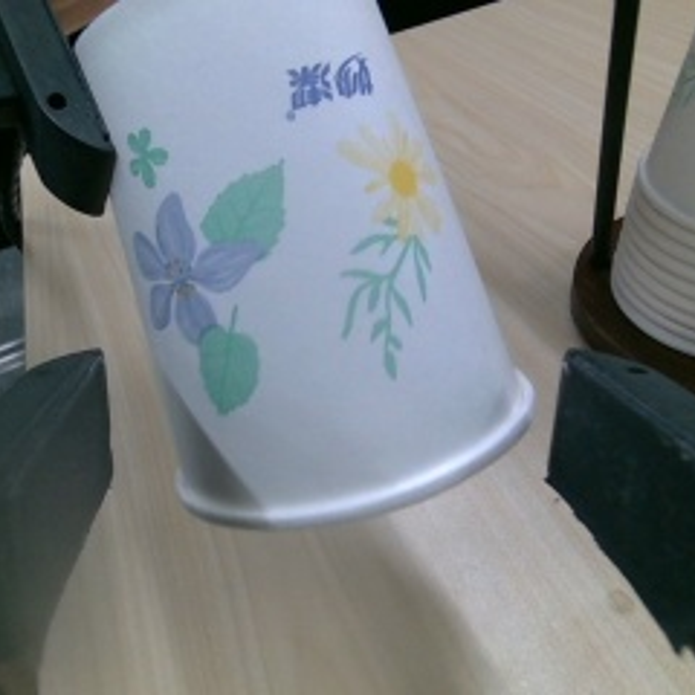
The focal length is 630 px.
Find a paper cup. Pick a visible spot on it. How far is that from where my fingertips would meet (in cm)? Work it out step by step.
Where the fingertips would meet: at (326, 383), depth ≈ 11.2 cm
Paper cup: at (351, 398), depth ≈ 9.9 cm
Forward = object depth - fingertip depth = 9.9 - 11.2 = -1.3 cm
Right of the fingertips ≈ 0.3 cm
Down from the fingertips ≈ 0.2 cm
Distance = √(forward² + right² + down²) = √((-1.3)² + 0.3² + 0.2²) = 1.3 cm
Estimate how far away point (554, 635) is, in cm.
15.6
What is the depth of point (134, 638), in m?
0.175
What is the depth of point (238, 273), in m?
0.100
